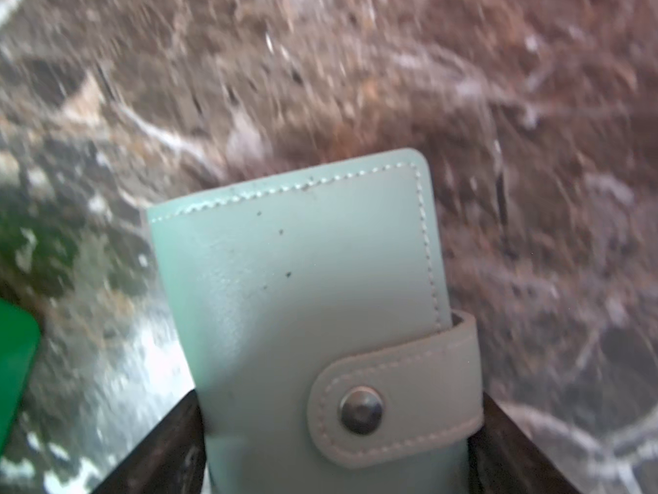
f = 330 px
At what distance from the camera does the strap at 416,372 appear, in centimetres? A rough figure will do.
Around 8 cm.

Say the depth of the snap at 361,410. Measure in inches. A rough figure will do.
The snap at 361,410 sits about 3 in away.

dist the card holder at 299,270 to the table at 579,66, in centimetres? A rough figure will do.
Estimated: 10 cm.

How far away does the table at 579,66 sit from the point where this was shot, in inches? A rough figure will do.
Approximately 4 in.

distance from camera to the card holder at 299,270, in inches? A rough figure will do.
It's roughly 3 in from the lens.

